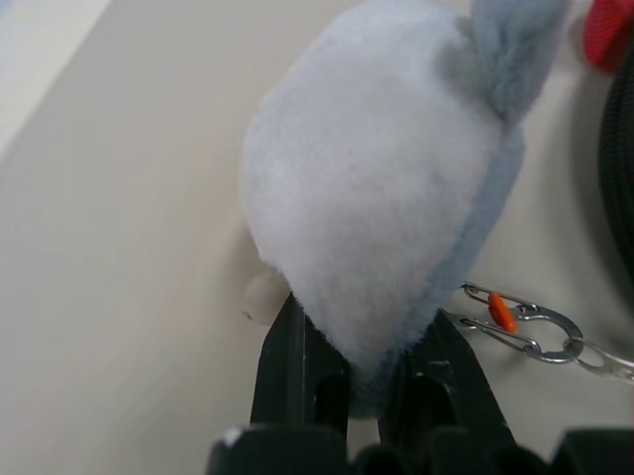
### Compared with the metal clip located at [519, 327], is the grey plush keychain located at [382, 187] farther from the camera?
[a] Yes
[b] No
b

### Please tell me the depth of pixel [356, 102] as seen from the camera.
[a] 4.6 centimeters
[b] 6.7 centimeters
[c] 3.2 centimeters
b

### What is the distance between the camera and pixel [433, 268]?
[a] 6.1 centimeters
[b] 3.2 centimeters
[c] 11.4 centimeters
a

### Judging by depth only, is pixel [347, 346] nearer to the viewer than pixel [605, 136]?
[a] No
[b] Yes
b

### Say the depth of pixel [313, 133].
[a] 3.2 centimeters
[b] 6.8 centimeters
b

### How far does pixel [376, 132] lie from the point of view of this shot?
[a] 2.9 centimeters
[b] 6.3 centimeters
b

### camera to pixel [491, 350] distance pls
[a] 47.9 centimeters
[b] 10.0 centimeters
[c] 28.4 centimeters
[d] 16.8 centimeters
b

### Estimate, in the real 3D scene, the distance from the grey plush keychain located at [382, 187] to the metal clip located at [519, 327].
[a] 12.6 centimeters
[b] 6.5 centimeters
b

